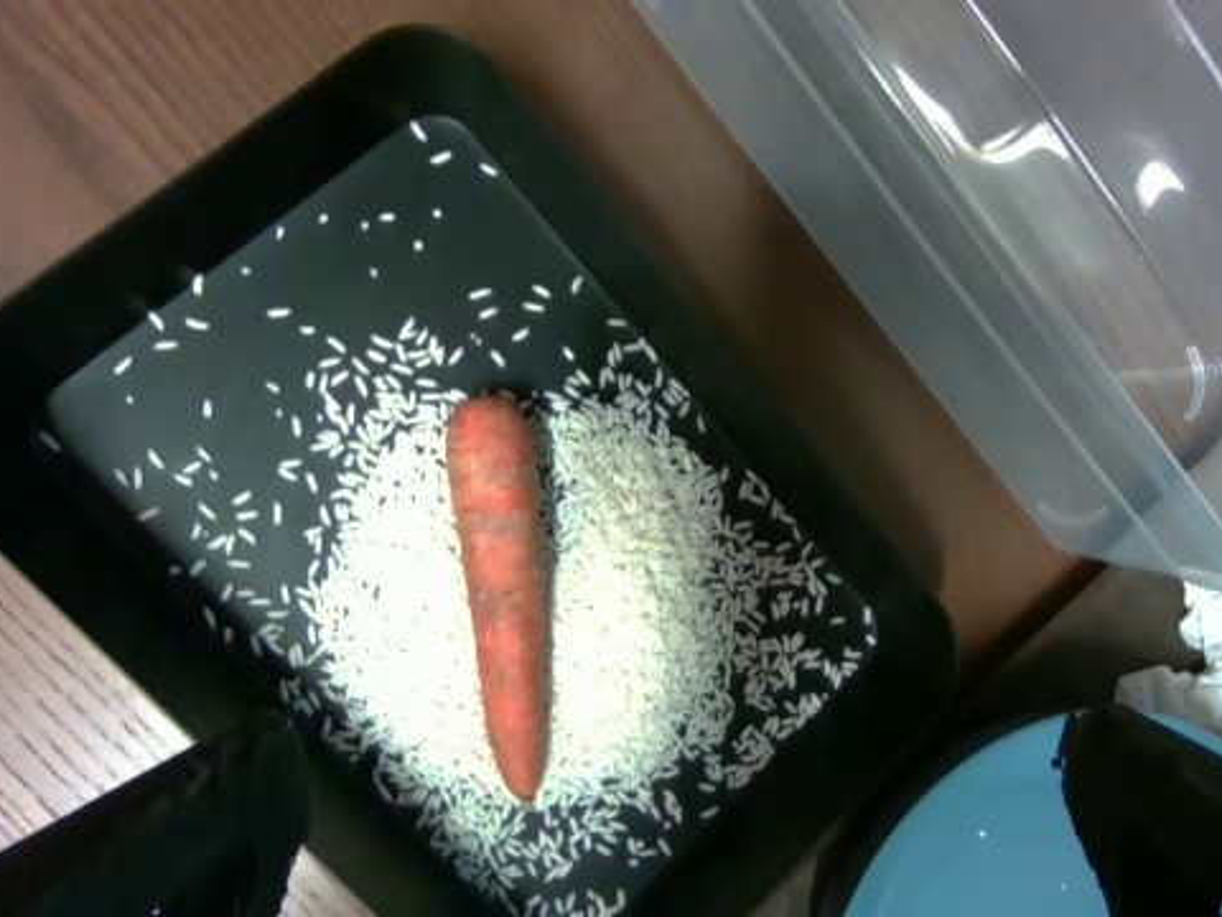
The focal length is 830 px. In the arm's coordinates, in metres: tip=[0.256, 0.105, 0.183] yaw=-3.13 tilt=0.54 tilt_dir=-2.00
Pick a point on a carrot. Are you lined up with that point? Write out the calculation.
Carrot: pixel (490, 444)
Spot straight below the gripper: (539, 578)
Gap right in the picture ≈ -0.017 m
Gap up in the picture ≈ 0.041 m
Picture right, in the arm's axes = (cos(yaw), sin(yaw)) = (cos(-3.13), sin(-3.13)) = (-1.000, -0.012)
Picture up, in the arm's axes = (-sin(yaw), cos(yaw)) = (0.012, -1.000)
Move = gap right × picture right + gap up × picture up = -0.017 × (-1.000, -0.012) + 0.041 × (0.012, -1.000) = (0.017, -0.041) m
Goal = tip + move = (0.256, 0.105) + (0.017, -0.041) = (0.273, 0.064) m
Length of the move = √(0.017² + (-0.041)²) = 0.044 m
Lined up (within 0.02 m)? 0.044 ≥ 0.02, so no
